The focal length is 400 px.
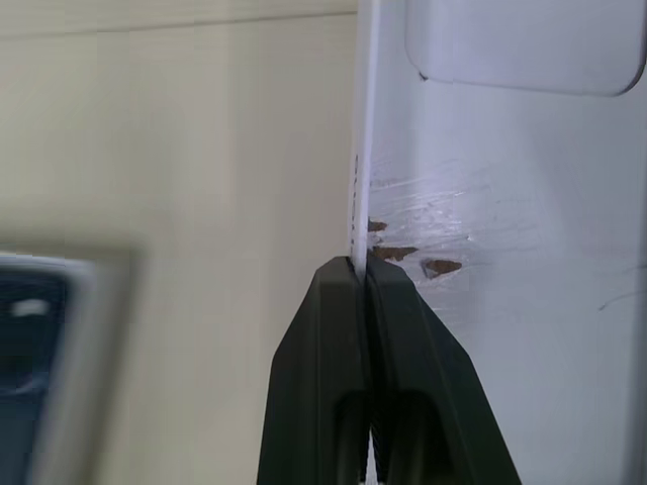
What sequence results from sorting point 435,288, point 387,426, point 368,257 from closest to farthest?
point 387,426 → point 368,257 → point 435,288

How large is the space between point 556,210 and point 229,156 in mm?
125

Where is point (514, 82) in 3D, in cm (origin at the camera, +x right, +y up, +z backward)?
(6.1, 5.0, -12.5)

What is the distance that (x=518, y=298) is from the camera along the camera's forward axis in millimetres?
121

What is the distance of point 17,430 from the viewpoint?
138mm

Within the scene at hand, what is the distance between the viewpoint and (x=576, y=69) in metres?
0.13

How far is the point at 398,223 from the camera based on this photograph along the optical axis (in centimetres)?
11.8

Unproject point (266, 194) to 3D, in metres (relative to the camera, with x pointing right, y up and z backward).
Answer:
(-0.022, 0.019, -0.164)

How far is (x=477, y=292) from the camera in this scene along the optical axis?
120 mm

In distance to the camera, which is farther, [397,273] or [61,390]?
[61,390]

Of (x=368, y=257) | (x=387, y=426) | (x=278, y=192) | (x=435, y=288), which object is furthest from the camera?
(x=278, y=192)

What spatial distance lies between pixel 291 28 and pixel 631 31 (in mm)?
126

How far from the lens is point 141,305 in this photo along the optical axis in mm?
162

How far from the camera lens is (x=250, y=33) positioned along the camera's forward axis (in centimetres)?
18.2

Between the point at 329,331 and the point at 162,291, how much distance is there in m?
0.12

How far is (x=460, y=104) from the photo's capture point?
0.405ft

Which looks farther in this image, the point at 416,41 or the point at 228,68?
the point at 228,68

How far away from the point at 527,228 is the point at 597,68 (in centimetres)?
5.8

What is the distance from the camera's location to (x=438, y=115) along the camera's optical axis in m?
0.12

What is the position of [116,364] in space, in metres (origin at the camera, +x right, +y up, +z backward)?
(-0.080, -0.049, -0.158)

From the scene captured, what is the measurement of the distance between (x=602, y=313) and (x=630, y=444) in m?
0.04

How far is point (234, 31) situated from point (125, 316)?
0.14m

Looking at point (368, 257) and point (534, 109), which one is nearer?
point (368, 257)
